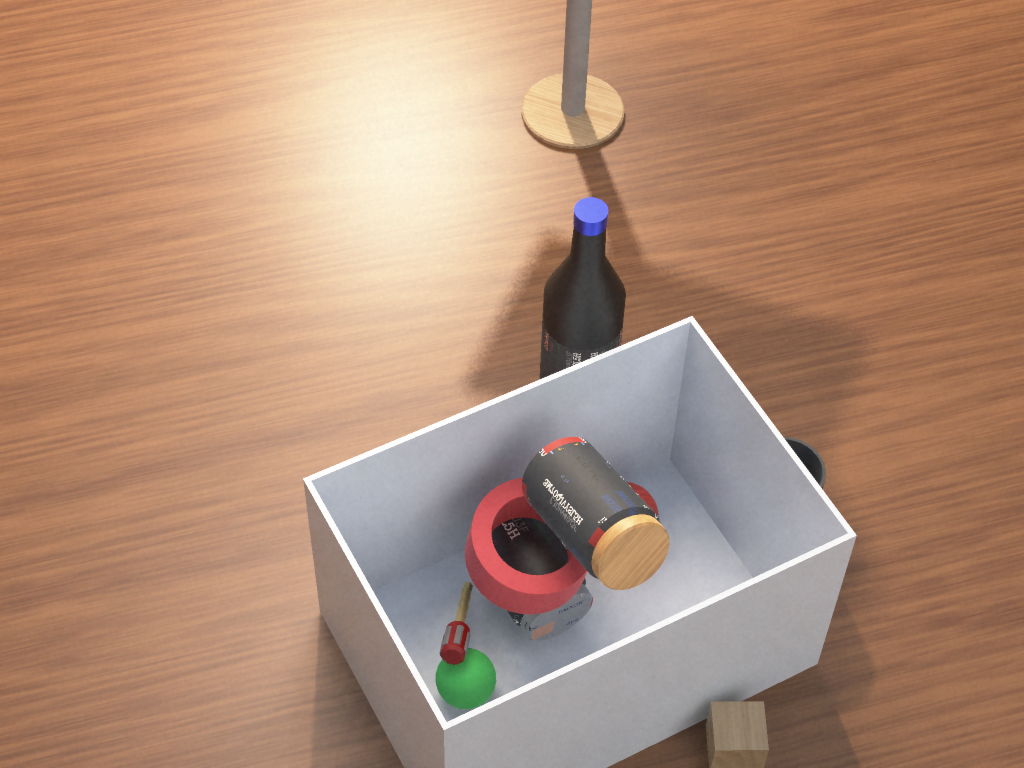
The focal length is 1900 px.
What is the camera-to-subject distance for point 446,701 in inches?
66.19

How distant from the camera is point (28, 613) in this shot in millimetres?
1756

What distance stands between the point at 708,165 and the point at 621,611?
0.581 m

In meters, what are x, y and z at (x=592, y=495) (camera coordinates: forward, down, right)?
(1.575, 0.092, 0.067)

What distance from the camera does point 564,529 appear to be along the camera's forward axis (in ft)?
5.200

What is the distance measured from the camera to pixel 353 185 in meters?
2.083

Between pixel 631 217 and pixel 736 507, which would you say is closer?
pixel 736 507

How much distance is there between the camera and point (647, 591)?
177.8cm

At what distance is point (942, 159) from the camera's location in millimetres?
2121

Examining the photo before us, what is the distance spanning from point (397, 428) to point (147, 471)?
0.247m

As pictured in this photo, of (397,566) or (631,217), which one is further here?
(631,217)

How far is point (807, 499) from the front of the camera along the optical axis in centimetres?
161.2

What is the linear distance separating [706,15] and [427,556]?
32.55 inches

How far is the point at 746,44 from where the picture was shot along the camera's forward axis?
2227 mm

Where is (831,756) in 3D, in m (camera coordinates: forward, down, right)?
(1.684, 0.330, 0.283)

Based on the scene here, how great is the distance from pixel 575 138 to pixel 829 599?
69.6cm

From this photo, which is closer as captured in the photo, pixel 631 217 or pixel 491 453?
pixel 491 453
